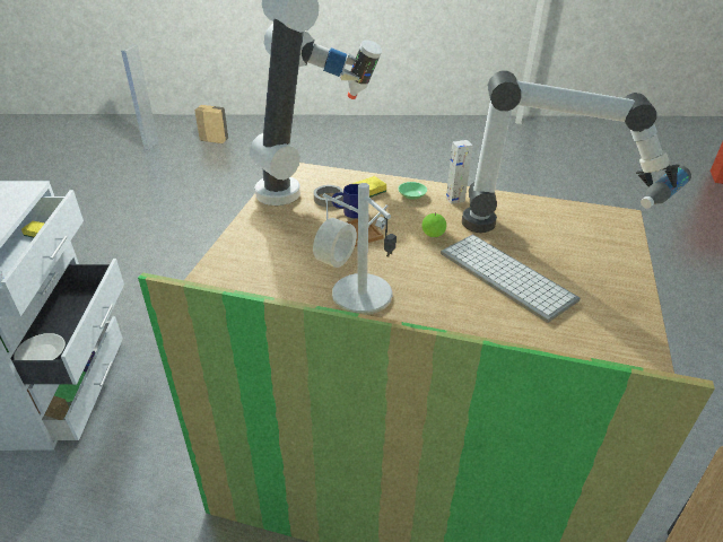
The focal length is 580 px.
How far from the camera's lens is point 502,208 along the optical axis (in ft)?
5.912

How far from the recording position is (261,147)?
1.731 m

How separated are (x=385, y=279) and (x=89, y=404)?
1396mm

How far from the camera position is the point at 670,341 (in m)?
2.601

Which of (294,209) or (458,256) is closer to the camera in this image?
(458,256)

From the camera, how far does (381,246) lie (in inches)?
64.32

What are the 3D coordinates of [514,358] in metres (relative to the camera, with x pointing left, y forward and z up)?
(-0.307, 1.167, -0.175)

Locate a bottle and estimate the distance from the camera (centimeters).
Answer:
[364,67], 177.6 centimeters

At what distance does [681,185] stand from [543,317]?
60.5 centimetres

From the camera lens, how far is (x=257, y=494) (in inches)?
69.67

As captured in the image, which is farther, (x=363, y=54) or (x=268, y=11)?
(x=363, y=54)

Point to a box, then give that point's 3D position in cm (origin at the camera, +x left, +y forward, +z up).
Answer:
[459,171], at (-29.4, 175.1, 30.1)

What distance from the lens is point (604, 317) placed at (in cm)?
141.0

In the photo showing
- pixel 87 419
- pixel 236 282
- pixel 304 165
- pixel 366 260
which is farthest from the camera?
pixel 87 419

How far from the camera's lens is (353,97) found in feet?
6.173

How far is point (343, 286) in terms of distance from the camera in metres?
1.472

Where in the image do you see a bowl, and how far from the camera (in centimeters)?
(412, 190), 187.3 centimeters

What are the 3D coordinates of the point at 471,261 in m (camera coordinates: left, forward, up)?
(-0.294, 1.556, 0.026)

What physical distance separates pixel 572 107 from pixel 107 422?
1948 millimetres

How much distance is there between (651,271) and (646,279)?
43mm
